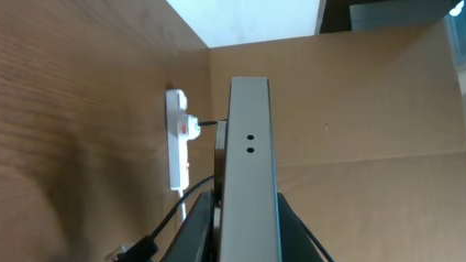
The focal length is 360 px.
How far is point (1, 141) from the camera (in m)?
0.32
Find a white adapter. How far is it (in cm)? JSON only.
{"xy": [182, 123], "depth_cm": 74.8}
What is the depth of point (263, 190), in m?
0.08
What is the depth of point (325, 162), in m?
1.10
